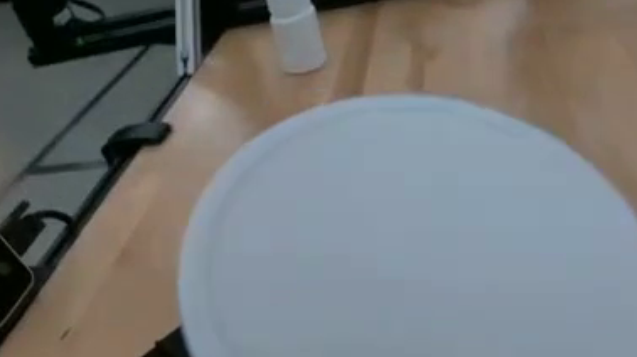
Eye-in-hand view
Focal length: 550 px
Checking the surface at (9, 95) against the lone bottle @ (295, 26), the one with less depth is the lone bottle @ (295, 26).
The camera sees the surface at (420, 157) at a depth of 65 mm.
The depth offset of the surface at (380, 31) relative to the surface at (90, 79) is -2461 mm.
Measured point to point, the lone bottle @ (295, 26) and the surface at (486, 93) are 171 mm apart.
